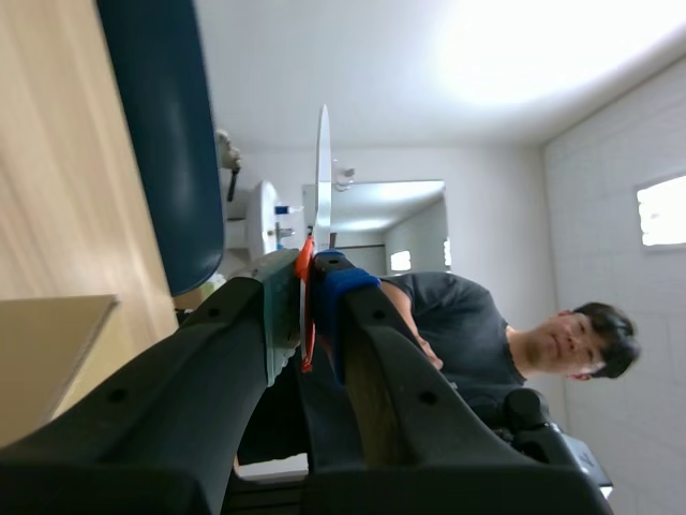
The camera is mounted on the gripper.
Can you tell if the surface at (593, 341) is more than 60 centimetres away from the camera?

yes

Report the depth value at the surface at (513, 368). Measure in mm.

1079

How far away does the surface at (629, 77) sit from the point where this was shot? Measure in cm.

191.6

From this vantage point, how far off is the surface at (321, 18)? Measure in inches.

57.2

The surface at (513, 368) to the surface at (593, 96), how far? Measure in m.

1.686

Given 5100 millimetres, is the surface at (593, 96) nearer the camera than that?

yes

